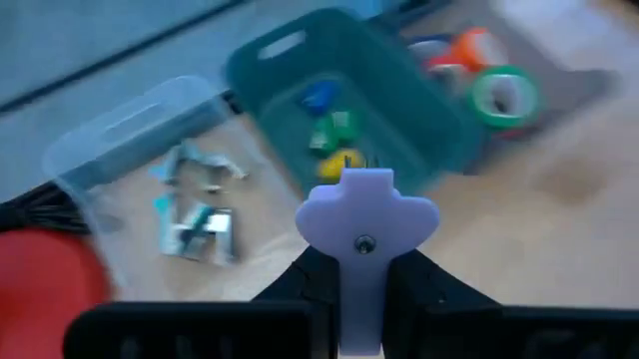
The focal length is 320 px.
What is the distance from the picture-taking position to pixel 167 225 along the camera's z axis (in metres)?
0.295

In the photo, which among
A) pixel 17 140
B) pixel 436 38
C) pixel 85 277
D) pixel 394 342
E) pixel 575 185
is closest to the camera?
pixel 394 342

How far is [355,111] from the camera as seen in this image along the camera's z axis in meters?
0.350

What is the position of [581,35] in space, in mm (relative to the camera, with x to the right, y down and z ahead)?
(328, -187, 405)

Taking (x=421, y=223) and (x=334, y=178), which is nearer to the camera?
(x=421, y=223)

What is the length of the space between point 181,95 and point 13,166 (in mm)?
1442

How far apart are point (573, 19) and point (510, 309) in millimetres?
538

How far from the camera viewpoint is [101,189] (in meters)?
0.296

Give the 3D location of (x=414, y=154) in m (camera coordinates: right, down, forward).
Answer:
(0.094, -0.029, 0.328)

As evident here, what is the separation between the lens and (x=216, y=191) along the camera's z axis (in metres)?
0.308

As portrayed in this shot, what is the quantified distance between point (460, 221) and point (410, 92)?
0.131 metres

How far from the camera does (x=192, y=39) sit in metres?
1.492

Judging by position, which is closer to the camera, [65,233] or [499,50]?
[65,233]

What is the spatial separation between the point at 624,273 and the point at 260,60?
38.4 centimetres

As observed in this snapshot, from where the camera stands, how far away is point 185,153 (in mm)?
304

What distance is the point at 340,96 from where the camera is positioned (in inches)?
14.01

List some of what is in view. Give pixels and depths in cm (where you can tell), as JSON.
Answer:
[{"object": "clear bin", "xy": [130, 131]}, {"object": "pale lavender staple remover", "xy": [365, 214], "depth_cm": 7.8}, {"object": "teal bin", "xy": [384, 95], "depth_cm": 32.9}]

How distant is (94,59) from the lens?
1448 mm
